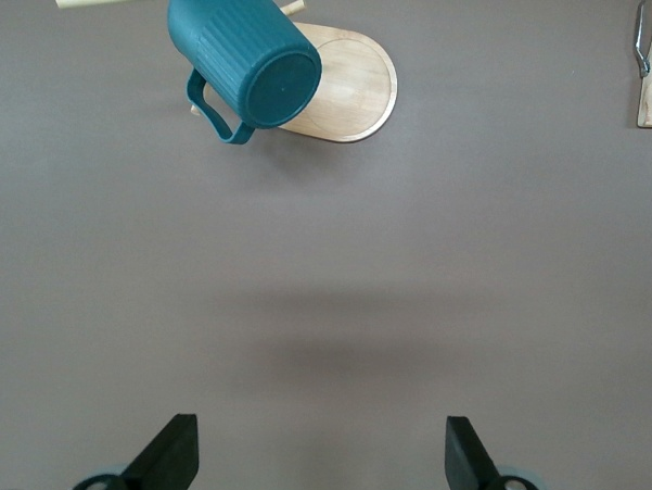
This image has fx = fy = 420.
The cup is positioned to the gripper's left.
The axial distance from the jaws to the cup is 0.140 meters.
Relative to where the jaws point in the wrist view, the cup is 0.198 meters up.
